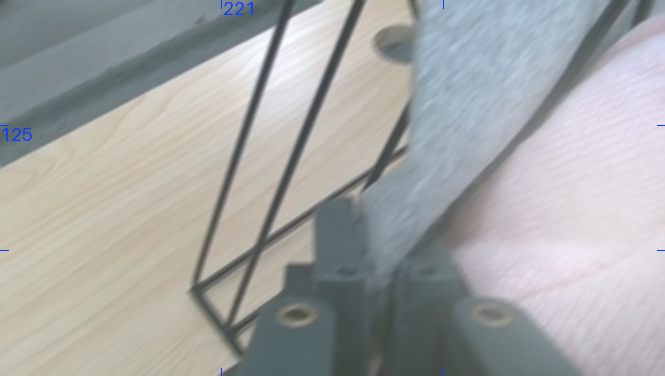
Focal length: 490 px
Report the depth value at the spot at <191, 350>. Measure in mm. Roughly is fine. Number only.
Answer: 224
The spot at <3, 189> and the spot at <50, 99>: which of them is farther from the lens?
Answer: spot at <50, 99>
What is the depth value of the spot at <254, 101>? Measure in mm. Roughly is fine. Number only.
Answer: 184
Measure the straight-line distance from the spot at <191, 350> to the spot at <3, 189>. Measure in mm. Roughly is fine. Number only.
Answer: 161
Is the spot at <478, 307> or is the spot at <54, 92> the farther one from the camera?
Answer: spot at <54, 92>
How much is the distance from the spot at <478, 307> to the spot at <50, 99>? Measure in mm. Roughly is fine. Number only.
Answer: 1347
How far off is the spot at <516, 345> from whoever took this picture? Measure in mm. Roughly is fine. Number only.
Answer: 64
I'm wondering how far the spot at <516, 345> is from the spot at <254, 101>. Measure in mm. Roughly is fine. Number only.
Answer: 142
